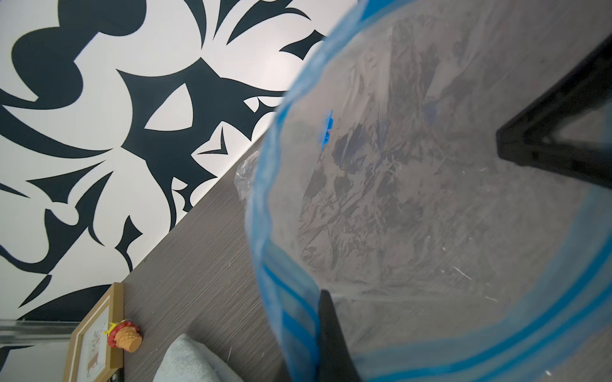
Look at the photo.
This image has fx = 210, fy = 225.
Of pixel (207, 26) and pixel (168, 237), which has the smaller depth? pixel (207, 26)
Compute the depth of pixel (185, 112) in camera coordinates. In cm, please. 45.9
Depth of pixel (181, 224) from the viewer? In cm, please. 50.5
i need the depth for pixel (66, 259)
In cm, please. 47.9
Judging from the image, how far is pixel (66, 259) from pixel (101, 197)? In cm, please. 16.5
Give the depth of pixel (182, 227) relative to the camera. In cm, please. 49.7
